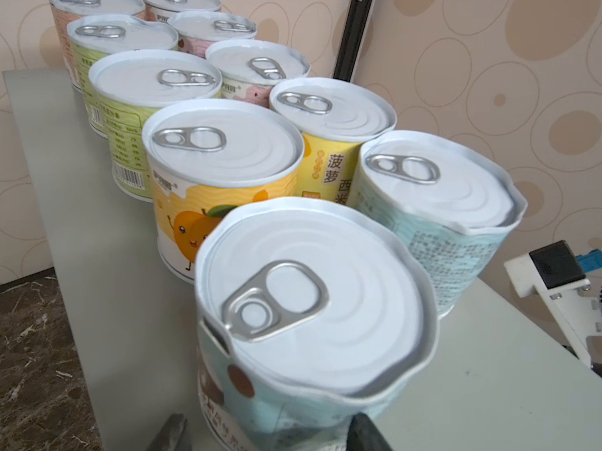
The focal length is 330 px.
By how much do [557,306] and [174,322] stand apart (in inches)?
11.33

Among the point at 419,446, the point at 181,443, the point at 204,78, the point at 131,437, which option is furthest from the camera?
the point at 204,78

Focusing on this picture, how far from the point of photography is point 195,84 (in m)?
0.193

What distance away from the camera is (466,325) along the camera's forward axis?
7.15 inches

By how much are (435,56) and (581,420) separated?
0.616 meters

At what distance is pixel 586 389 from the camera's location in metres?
0.168

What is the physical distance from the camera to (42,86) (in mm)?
283

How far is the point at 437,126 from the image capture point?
67.3cm

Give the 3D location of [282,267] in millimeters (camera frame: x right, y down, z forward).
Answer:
(-6, 12, 95)

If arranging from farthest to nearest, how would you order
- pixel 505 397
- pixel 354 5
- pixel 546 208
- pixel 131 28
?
pixel 354 5, pixel 546 208, pixel 131 28, pixel 505 397

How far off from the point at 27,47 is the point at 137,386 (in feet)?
1.597

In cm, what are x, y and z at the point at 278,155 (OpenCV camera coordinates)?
(-1.2, -3.0, 15.4)

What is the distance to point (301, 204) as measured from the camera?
11.3cm

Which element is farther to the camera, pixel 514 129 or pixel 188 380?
pixel 514 129

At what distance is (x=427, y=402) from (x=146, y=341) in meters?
0.126

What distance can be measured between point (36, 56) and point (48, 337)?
376 millimetres

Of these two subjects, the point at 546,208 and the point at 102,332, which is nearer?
the point at 102,332

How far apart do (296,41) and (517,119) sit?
0.408m

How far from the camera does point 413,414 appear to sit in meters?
0.140

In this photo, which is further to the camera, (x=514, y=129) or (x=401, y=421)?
(x=514, y=129)

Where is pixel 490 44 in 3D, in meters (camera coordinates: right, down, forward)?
(0.293, -0.265, 0.573)

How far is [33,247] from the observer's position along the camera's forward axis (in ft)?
1.752

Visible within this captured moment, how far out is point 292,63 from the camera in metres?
0.246
